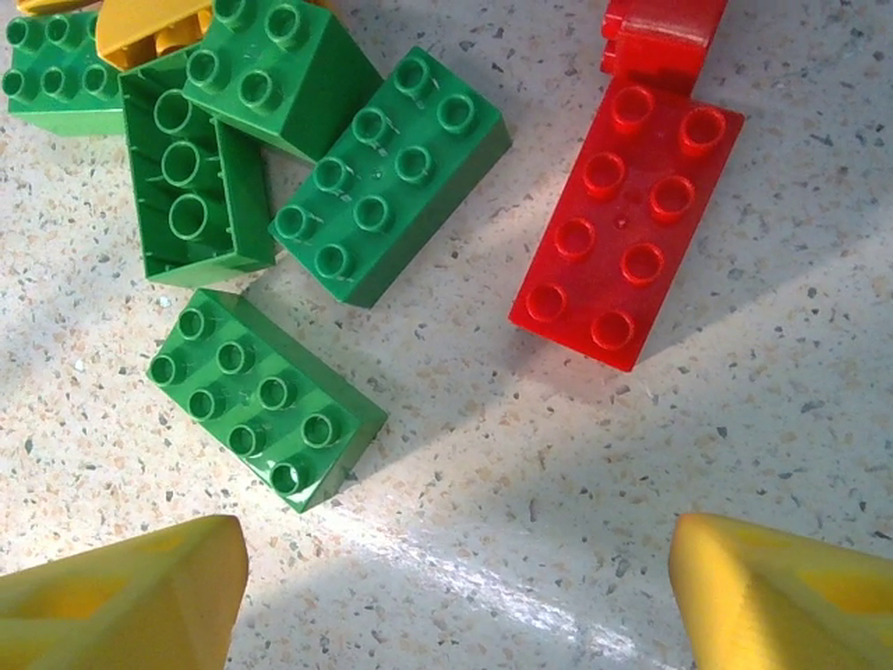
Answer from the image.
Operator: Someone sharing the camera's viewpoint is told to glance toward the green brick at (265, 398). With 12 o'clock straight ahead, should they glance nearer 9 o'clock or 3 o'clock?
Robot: 9 o'clock
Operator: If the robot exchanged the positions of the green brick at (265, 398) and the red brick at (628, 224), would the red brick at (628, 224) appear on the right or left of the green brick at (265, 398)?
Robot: left
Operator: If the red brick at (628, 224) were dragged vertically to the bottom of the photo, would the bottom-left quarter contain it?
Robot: no
